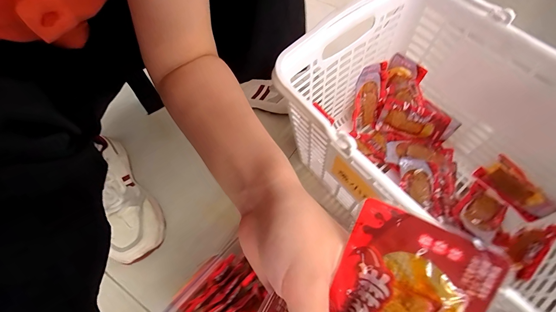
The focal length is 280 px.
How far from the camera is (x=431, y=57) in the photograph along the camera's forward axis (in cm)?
46.4

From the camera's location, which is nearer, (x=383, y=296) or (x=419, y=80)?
(x=383, y=296)

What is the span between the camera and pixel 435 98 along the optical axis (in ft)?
1.60

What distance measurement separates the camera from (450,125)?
1.614 feet

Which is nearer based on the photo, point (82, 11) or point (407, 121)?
point (82, 11)

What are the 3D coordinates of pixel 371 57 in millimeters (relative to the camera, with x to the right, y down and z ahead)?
(162, -171, 476)

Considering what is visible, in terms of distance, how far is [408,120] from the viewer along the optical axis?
1.670 feet

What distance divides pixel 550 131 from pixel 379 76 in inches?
10.14

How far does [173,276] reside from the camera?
46.7cm

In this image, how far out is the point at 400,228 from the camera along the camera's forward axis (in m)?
0.14

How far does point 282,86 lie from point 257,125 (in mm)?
109

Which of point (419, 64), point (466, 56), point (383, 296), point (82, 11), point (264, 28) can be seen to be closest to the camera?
point (383, 296)

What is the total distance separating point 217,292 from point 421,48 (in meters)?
0.50

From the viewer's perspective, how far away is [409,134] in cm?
51.7

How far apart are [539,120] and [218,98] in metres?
0.45

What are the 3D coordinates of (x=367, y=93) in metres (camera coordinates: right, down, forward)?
(0.168, -0.117, 0.519)

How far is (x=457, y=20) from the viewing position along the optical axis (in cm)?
40.9

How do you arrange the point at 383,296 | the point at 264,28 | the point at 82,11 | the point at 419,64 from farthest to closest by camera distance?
the point at 419,64 > the point at 264,28 > the point at 82,11 > the point at 383,296

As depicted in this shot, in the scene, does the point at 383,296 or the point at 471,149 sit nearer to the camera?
the point at 383,296

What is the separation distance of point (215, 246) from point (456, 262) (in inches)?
17.33

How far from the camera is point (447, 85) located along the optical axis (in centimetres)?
46.6

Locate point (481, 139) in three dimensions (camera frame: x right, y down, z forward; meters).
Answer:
(0.343, -0.028, 0.464)

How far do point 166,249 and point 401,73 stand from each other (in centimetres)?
53.0
